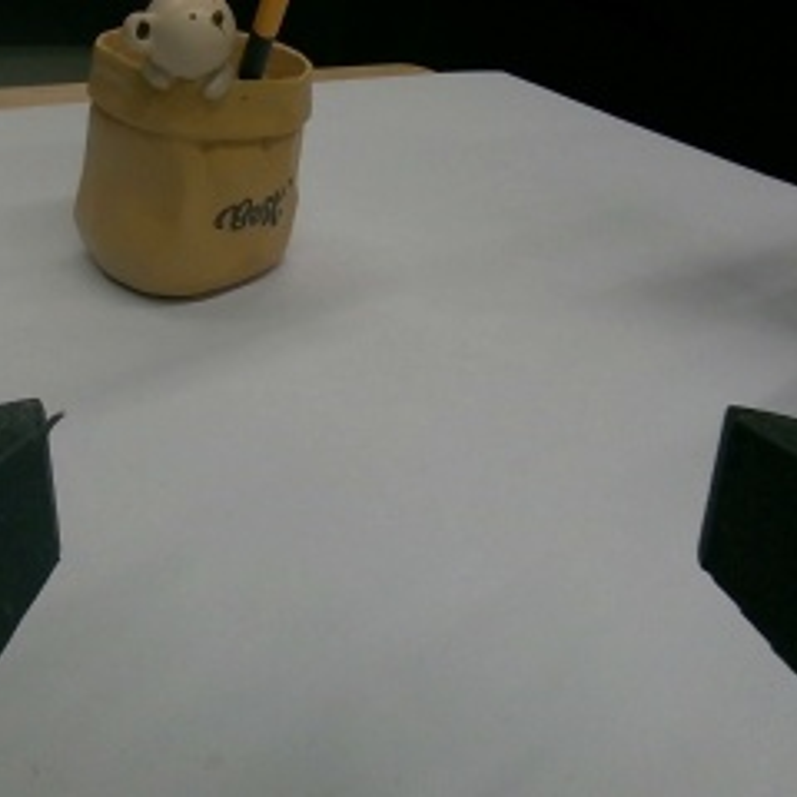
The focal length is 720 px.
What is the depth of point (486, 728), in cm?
15.3
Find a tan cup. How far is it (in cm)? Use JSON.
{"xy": [184, 197], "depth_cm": 24.1}
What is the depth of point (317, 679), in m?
0.156
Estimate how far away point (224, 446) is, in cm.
21.0
